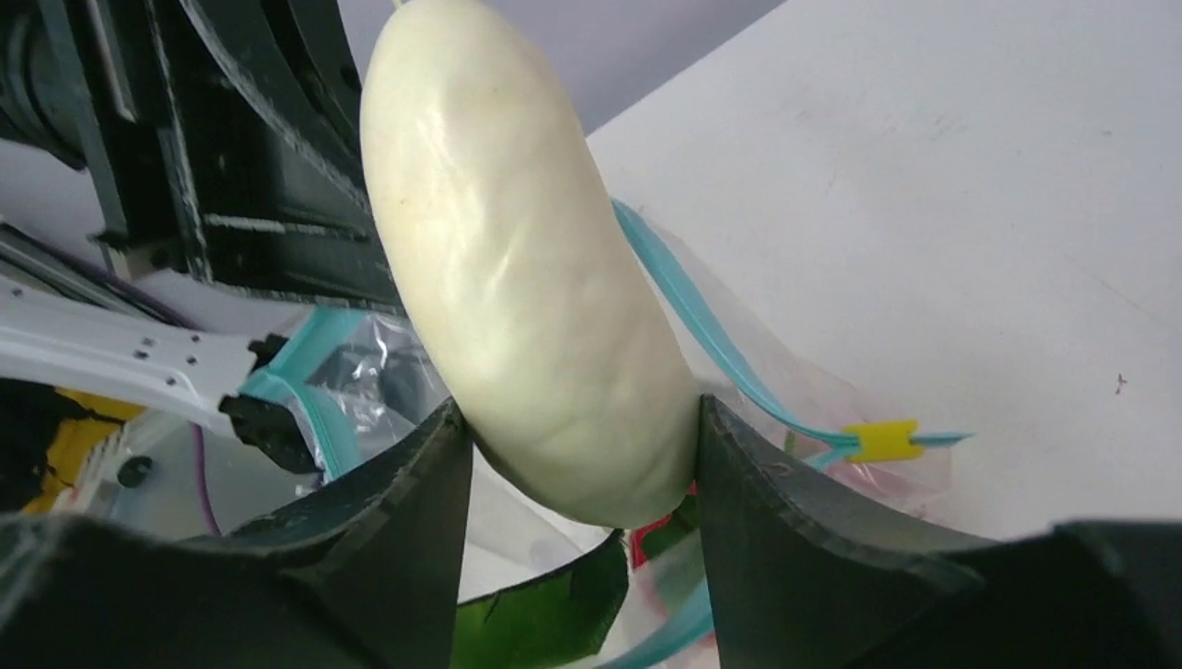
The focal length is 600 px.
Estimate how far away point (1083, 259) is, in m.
0.334
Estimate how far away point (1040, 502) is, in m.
0.283
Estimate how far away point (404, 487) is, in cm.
8.9
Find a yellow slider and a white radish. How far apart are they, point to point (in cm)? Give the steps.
Yellow slider: at (884, 441), depth ≈ 29.8 cm
White radish: at (530, 279), depth ≈ 10.8 cm
Gap in the image plane ≈ 16.8 cm
Depth gap = 29.8 - 10.8 = 19.0 cm
Total distance = √(gap in the image plane² + depth gap²) = √(16.8² + 19.0²) = 25.4 cm
